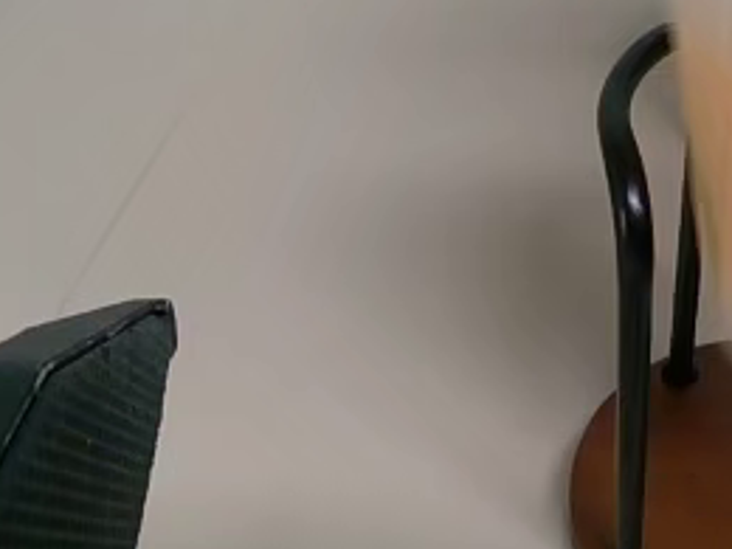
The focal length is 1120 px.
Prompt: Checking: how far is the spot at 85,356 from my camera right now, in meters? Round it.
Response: Around 0.08 m.

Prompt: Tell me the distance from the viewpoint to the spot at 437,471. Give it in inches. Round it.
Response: Depth: 12 in.

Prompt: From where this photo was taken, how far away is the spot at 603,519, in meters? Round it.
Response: About 0.28 m.

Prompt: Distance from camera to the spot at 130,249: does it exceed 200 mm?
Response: yes

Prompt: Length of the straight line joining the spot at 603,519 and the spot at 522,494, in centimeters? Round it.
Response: It comes to 3 cm.

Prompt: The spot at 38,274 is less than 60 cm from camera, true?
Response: yes

